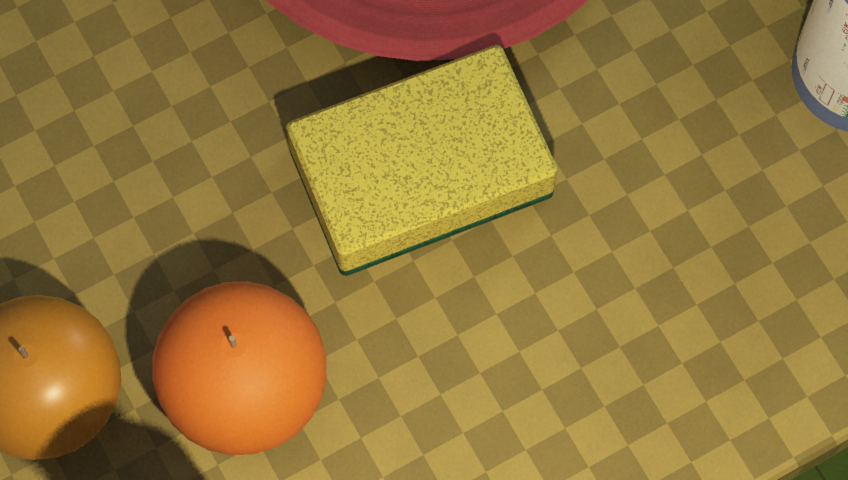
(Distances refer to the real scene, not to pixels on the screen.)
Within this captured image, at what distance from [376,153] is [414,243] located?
45mm

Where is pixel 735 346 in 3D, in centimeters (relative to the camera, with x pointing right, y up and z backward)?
(14.0, -4.8, -99.7)

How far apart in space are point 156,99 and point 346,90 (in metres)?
0.09

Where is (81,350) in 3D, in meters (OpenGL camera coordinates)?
(-0.144, -0.047, -0.934)

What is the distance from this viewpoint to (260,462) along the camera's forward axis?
3.211 feet

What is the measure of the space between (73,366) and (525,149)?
0.22 meters

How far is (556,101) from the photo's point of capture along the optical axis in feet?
3.40

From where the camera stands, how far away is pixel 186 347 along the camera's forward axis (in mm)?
929

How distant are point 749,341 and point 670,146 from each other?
0.10 metres

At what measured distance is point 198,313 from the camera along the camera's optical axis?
0.94 m

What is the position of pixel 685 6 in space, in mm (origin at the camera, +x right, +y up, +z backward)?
(124, 111, -1053)

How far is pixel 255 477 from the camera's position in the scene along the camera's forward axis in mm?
976

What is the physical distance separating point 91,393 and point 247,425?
0.07 metres

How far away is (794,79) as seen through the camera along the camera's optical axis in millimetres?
1038

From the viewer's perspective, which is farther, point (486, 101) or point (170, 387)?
point (486, 101)

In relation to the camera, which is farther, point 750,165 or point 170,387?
point 750,165

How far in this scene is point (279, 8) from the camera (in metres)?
1.03

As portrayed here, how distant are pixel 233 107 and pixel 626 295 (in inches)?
7.98

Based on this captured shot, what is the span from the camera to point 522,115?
39.32 inches

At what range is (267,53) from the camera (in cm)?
104.4
